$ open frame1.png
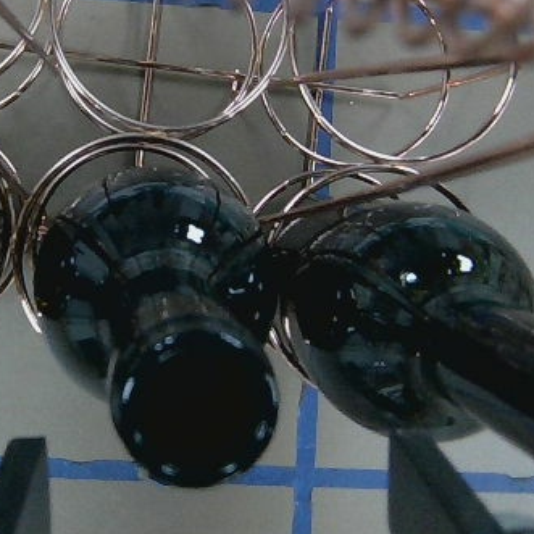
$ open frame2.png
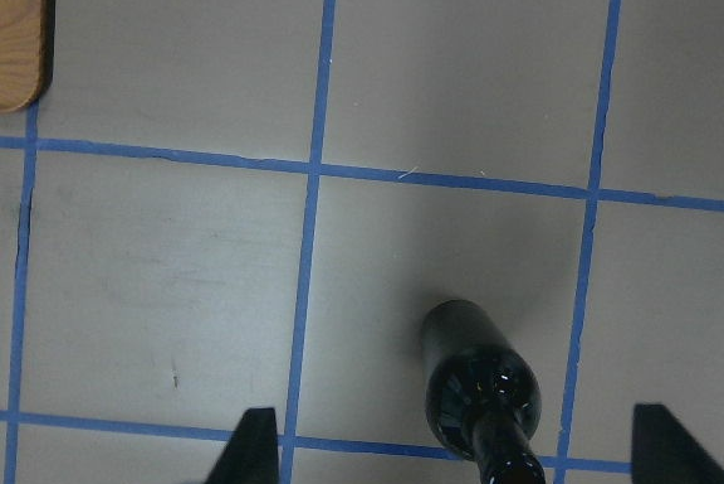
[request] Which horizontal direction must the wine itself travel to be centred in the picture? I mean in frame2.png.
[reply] left
